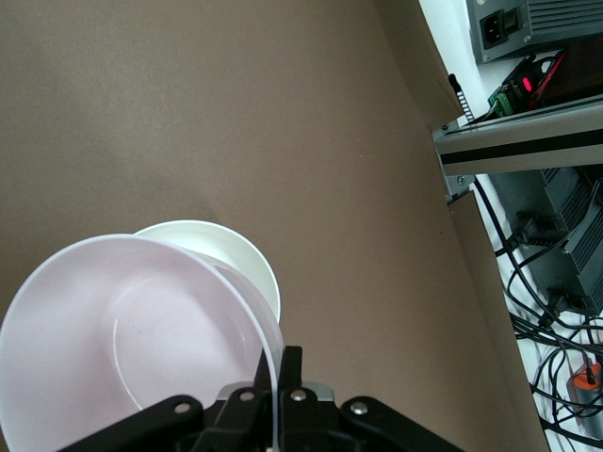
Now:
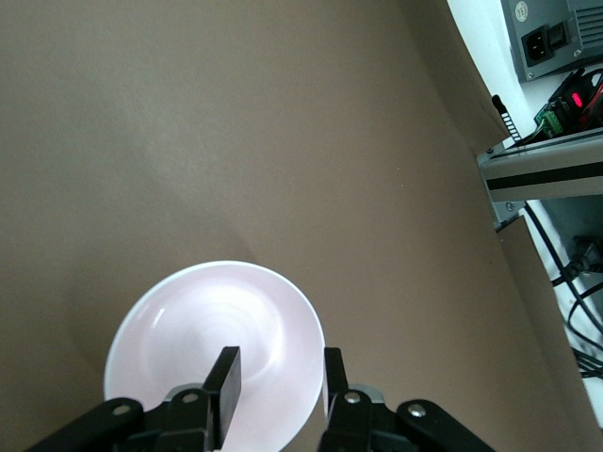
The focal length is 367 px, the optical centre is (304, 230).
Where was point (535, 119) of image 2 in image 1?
[489, 100]
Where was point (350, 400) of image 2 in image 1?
on the gripper
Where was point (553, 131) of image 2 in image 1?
[504, 112]
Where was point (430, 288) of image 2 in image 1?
[384, 254]
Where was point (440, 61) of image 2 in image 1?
[402, 38]
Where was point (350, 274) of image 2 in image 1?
[309, 238]
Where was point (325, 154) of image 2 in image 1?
[288, 122]
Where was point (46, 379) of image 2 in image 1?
hidden
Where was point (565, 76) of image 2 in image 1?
[519, 61]
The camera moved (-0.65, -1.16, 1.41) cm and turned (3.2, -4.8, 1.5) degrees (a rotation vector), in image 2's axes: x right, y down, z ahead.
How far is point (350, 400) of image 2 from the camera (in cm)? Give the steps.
In image 1: it moves with the camera, so can't triangulate
Depth by eye: about 11.4 cm
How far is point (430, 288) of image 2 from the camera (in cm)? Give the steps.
In image 1: (384, 254)
Lens distortion: small
Without the rotation = (384, 254) rotated by (-3.2, 4.8, -1.5) degrees = (418, 273)
Parallax in y = 273 - 288 = -15 px
Pixels from centre = 273 - 230 = 43 px
Depth = (focal length * move down - pixels from centre * move ahead) / parallax = (367 * (-1.16) - 43 * 1.41) / (-15) = (-425.72 - 60.63) / (-15) = -486.35 / (-15) = 32.4 cm
